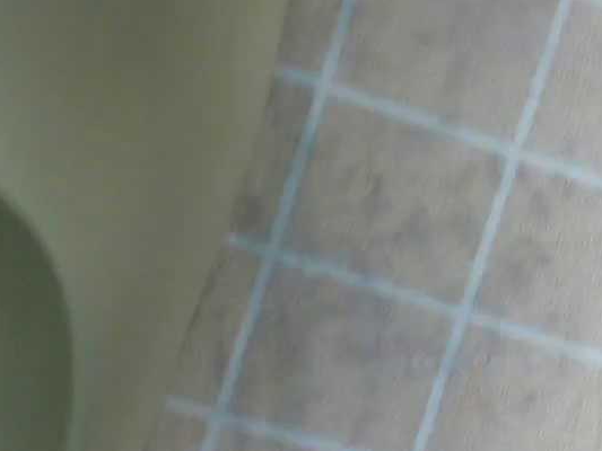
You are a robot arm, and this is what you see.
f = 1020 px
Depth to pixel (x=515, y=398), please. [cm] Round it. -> 25cm
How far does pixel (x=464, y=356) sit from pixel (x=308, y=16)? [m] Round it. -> 0.09m
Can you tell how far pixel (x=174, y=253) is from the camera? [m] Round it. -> 0.22m
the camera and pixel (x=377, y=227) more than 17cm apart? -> yes
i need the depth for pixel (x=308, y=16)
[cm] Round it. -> 25cm
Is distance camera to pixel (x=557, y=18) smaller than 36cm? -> yes
